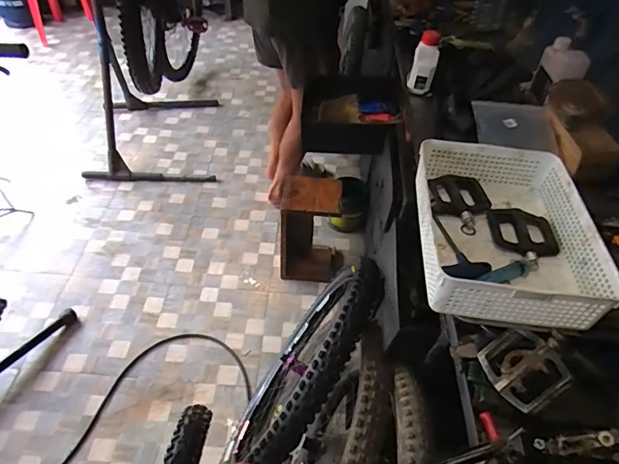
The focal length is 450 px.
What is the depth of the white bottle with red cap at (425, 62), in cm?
118.6
